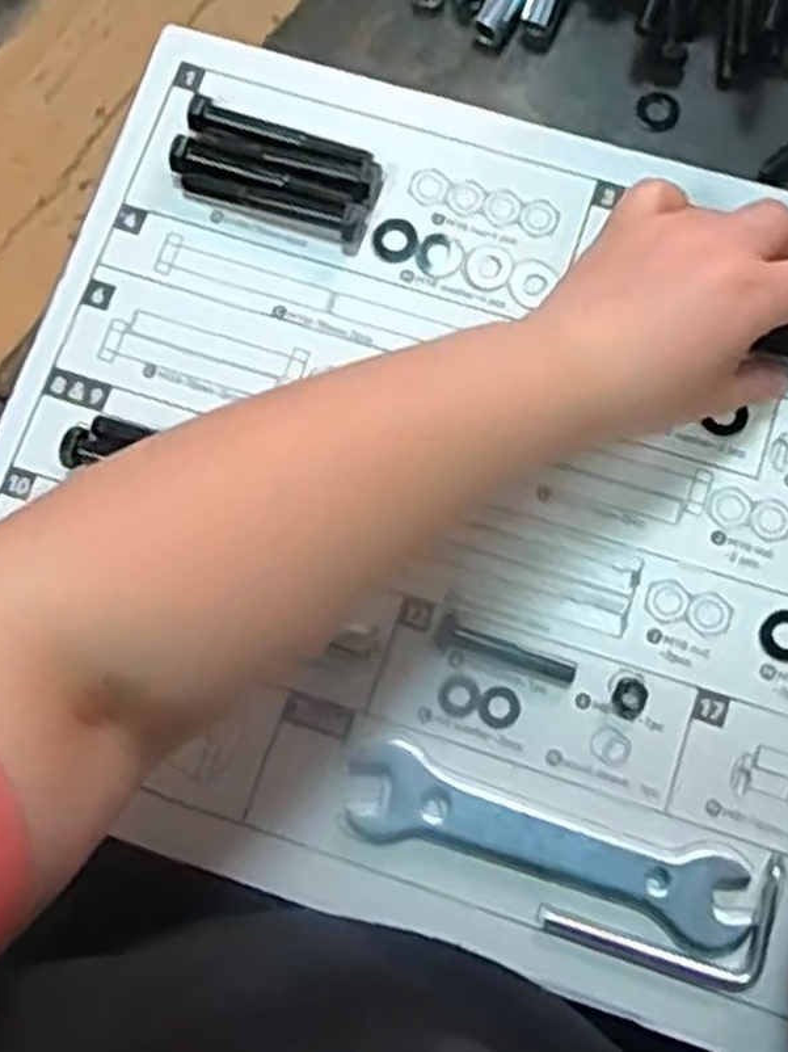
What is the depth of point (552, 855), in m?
0.380
